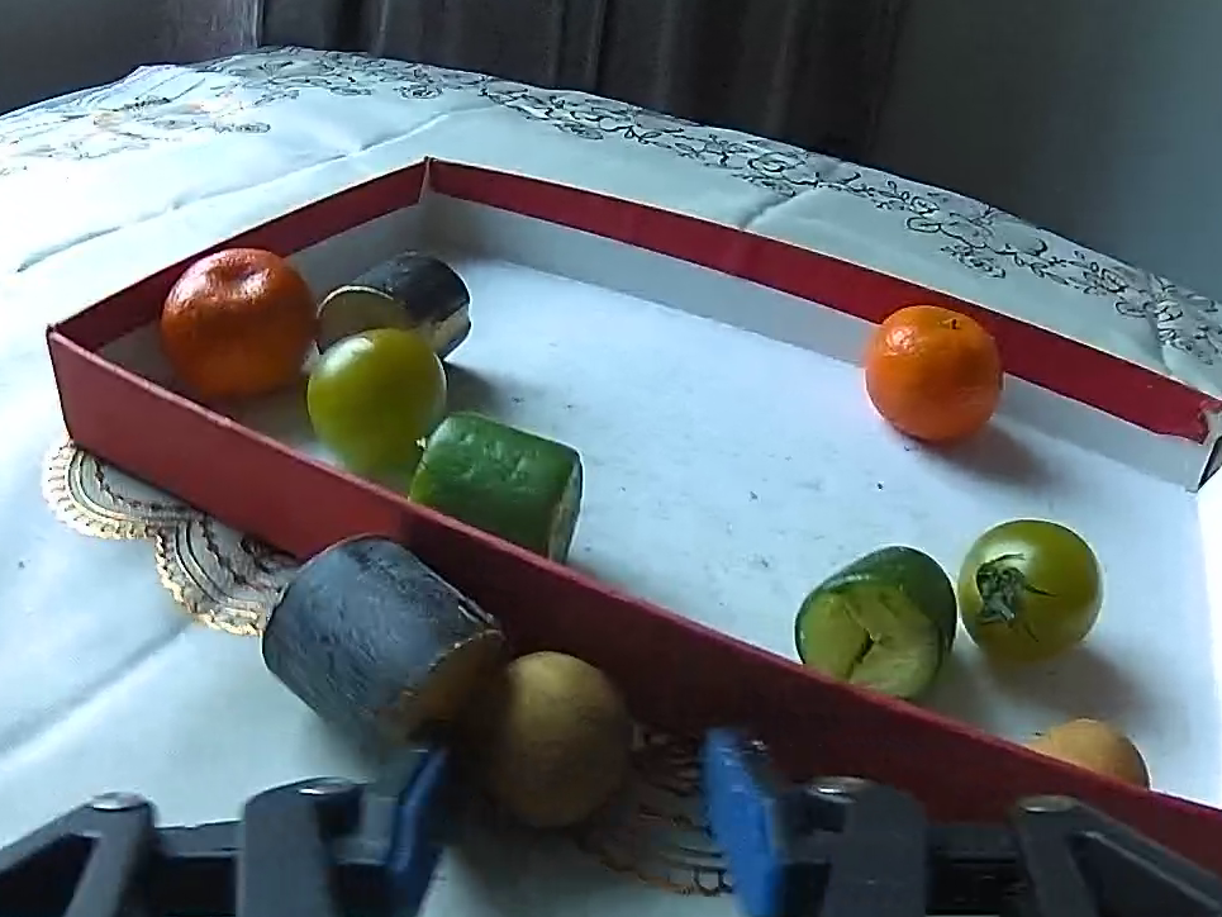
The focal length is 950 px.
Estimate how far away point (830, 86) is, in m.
1.161
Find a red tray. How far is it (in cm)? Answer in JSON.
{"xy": [186, 419], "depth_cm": 19.6}
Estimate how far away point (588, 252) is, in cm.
33.6
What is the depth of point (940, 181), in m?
1.145
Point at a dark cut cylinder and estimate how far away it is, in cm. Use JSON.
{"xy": [364, 647], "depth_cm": 15.2}
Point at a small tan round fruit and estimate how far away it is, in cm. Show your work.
Pixel: (560, 742)
Opposite edges: (510, 818), (598, 668)
Span in the image = √((598 - 510)² + (818 - 668)²) = 174 px
Real span ≈ 2.9 cm
Depth = focal length × real span / span in the image = 950 × 2.9 / 174 = 15.8 cm
